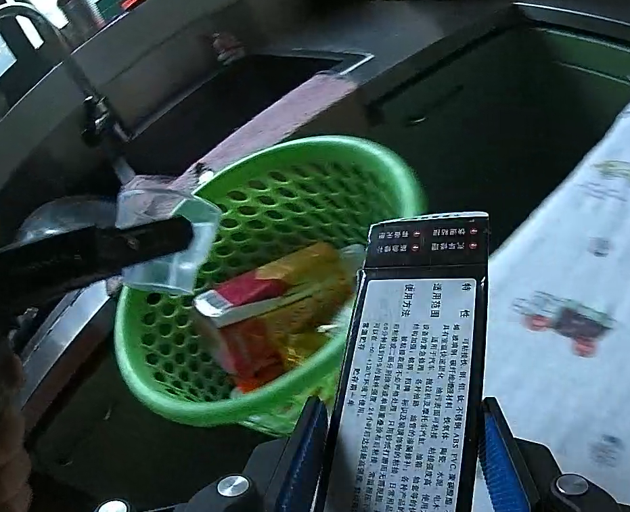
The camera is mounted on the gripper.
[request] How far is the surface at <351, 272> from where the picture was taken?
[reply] about 39.2cm
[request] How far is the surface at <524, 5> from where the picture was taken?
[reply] about 55.6cm
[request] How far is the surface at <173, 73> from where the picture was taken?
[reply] about 80.3cm
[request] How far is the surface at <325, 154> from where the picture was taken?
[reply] about 37.8cm
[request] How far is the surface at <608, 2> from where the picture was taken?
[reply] about 48.7cm
